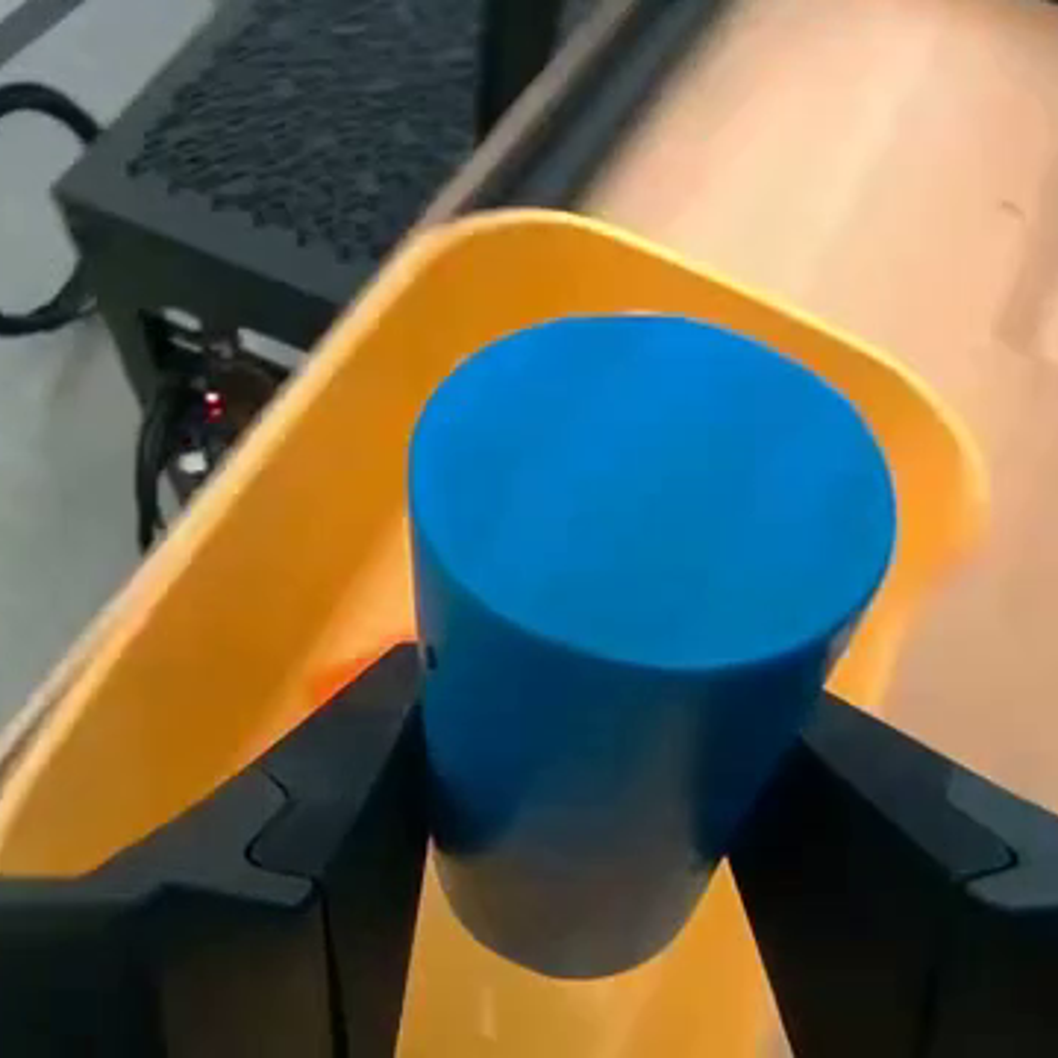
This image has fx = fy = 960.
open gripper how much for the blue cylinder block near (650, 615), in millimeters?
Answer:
For the blue cylinder block near (650, 615), the width is 27 mm.
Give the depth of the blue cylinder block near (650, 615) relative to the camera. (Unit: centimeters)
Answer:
The distance between the lens and the blue cylinder block near (650, 615) is 5 cm.
